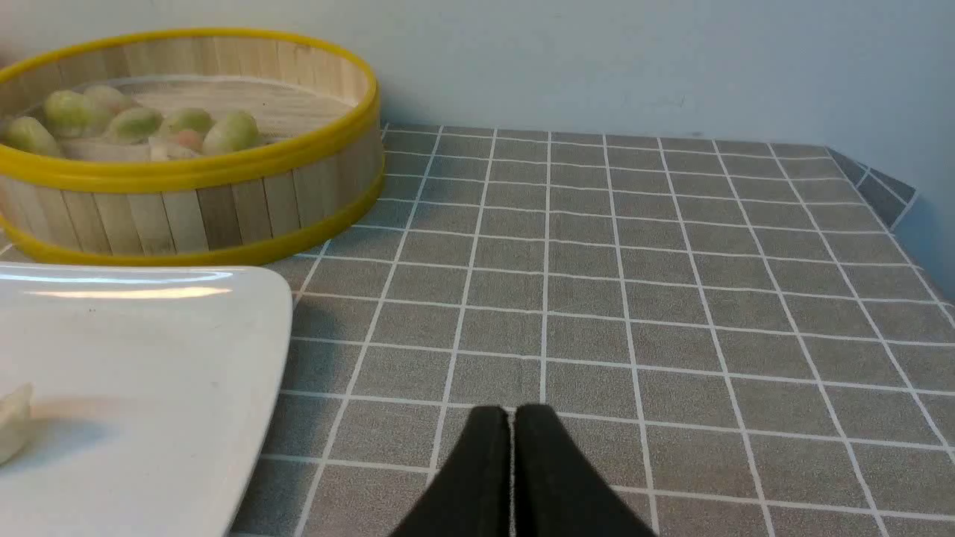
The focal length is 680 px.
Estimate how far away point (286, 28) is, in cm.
54.8
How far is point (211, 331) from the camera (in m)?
0.35
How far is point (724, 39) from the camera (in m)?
0.52
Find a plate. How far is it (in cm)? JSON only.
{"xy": [147, 347], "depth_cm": 33.6}
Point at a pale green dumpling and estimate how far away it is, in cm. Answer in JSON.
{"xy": [233, 135], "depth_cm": 43.3}
